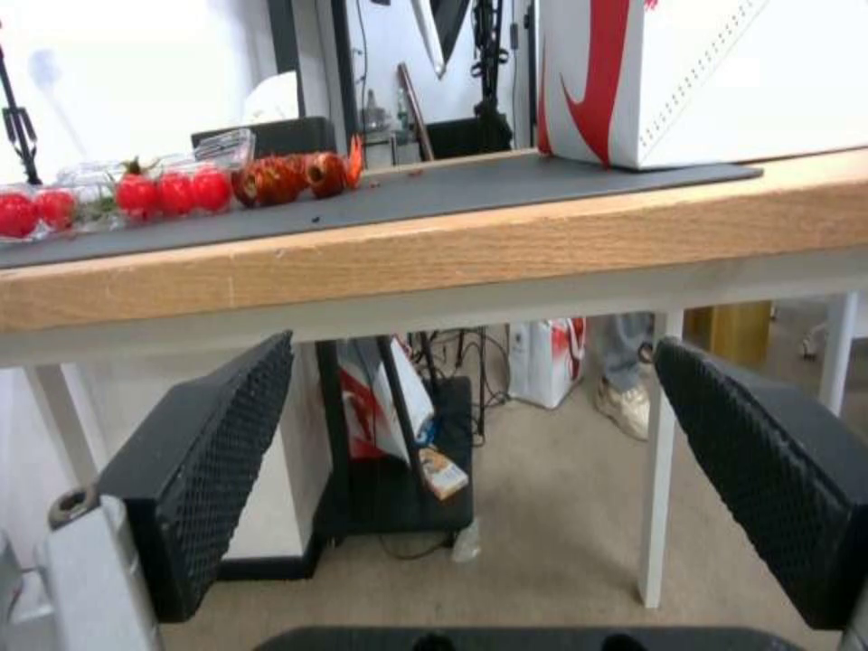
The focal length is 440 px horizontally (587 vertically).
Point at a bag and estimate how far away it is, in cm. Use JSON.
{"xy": [547, 349], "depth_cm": 160.1}
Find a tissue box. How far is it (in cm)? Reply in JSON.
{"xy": [652, 82], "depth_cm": 25.0}
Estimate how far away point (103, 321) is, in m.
0.232
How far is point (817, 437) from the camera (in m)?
0.078
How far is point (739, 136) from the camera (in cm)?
24.8
